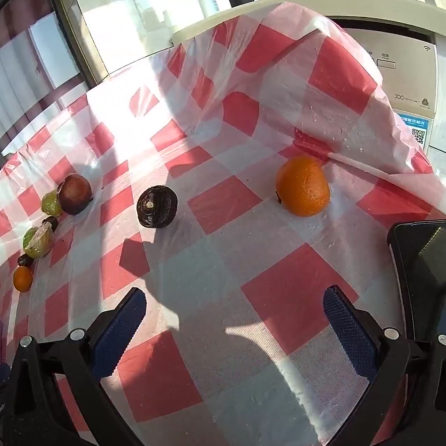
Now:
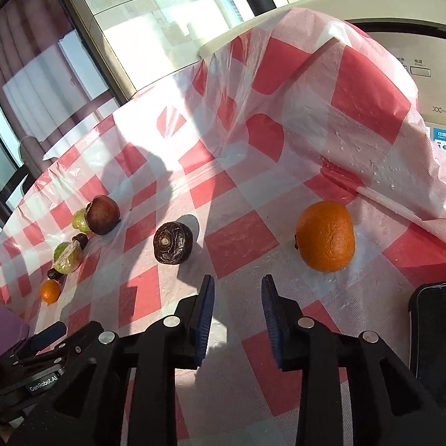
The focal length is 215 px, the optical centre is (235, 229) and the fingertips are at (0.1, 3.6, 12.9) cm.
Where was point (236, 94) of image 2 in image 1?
[215, 75]
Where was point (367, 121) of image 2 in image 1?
[339, 96]
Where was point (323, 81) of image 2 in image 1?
[303, 64]
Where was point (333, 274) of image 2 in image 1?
[316, 218]
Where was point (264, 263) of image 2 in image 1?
[250, 217]
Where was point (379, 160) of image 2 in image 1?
[349, 128]
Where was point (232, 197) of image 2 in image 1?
[210, 166]
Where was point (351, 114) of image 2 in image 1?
[325, 90]
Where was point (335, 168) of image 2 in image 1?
[307, 138]
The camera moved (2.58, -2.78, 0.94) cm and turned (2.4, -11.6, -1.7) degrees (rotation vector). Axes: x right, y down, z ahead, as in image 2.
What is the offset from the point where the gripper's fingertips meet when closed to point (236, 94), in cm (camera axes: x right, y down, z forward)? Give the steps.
In image 1: (215, 75)
Lens distortion: too large to triangulate
Depth by eye ≈ 23.3 cm
Right of the camera ≈ 0.1 cm
Down from the camera ≈ -17.0 cm
From the fingertips = (right, down, depth) - fingertips = (0.1, -17.0, 23.3) - (0.1, 3.6, 12.9) = (0.0, -20.6, 10.4) cm
Is that point where the fingertips would close? no
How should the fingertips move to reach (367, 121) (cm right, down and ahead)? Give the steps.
In image 1: (339, 96)
Lens distortion: too large to triangulate
Depth by eye ≈ 11.1 cm
Right of the camera ≈ 8.8 cm
Down from the camera ≈ -7.2 cm
From the fingertips = (right, down, depth) - fingertips = (8.8, -7.2, 11.1) - (0.1, 3.6, 12.9) = (8.7, -10.8, -1.8) cm
Is that point where the fingertips would close? no
